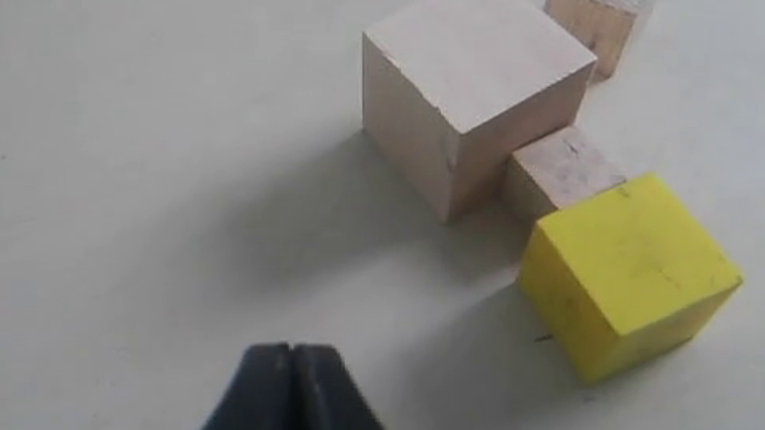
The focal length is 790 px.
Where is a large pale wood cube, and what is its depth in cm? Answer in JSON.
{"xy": [473, 73], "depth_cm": 36.8}
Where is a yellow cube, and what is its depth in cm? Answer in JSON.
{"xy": [626, 276], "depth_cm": 33.0}
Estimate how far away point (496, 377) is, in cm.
37.1
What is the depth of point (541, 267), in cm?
36.1
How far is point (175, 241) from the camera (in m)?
0.42
